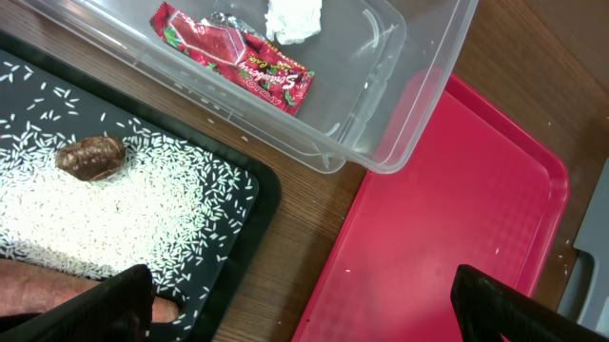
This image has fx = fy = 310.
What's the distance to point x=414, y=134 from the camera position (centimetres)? 21.9 cm
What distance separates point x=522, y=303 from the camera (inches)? 2.7 in
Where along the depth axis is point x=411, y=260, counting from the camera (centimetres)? 35.0 cm
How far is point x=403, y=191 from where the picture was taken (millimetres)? 342 mm
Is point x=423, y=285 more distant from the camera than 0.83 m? no
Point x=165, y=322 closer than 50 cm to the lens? yes
